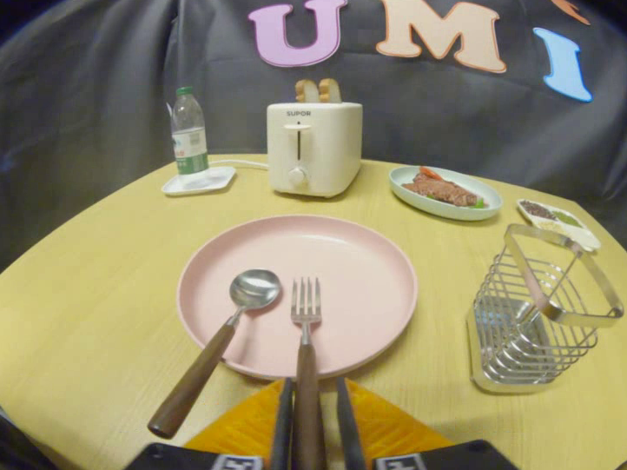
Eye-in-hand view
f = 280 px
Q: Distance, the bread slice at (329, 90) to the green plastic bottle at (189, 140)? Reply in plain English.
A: Around 10.5 inches, point to point.
